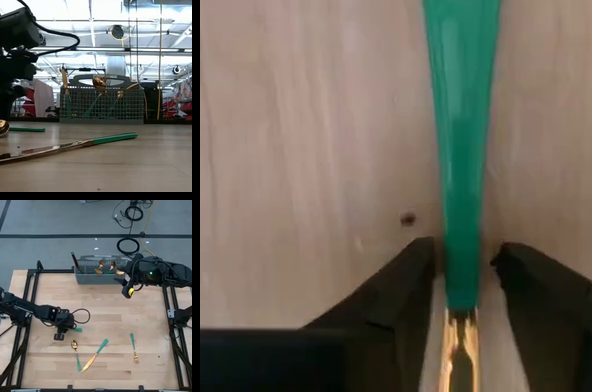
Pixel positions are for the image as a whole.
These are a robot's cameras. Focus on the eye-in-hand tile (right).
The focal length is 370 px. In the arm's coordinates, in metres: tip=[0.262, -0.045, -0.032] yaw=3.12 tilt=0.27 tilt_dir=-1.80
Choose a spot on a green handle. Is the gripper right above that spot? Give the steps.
Green handle: at (459, 115)
Where the gripper would land: (471, 253)
Error right in the image ≈ -0.006 m
Error up in the image ≈ 0.038 m
Image right, in the arm's axes = (cos(yaw), sin(yaw)) = (cos(3.12), sin(3.12)) = (-1.000, 0.022)
Image up, in the arm's axes = (-sin(yaw), cos(yaw)) = (-0.022, -1.000)
Move = error right × image right + error up × image up = -0.006 × (-1.000, 0.022) + 0.038 × (-0.022, -1.000) = (0.005, -0.038) m
New position = tip + move = (0.262, -0.045) + (0.005, -0.038) = (0.267, -0.083) m
Distance to move = √(0.005² + (-0.038)²) = 0.038 m
Lined up (within 0.02 m)? 0.038 ≥ 0.02, so no
